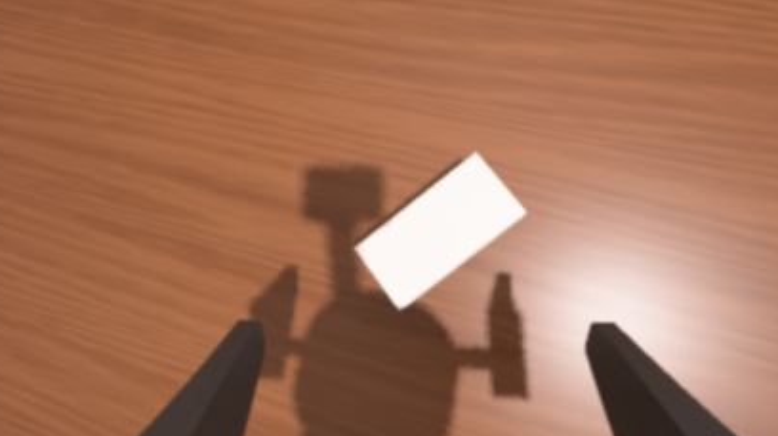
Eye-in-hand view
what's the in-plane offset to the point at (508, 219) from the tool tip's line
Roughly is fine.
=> 4 centimetres right, then 0 centimetres up
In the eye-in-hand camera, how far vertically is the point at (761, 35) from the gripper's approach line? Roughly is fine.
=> 7 centimetres up
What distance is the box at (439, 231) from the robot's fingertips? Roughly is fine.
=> 7 centimetres
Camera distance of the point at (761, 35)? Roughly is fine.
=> 20 centimetres
